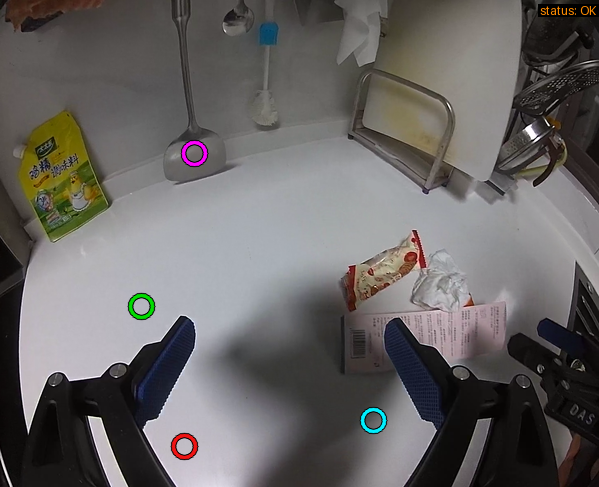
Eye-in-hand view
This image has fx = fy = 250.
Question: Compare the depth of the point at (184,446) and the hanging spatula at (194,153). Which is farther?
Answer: the hanging spatula at (194,153)

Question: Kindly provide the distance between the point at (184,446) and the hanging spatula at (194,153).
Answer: about 33.0 centimetres

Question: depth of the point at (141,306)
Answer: about 21.3 centimetres

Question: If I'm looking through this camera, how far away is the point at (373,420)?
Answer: about 16.4 centimetres

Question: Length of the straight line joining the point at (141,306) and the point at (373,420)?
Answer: about 24.4 centimetres

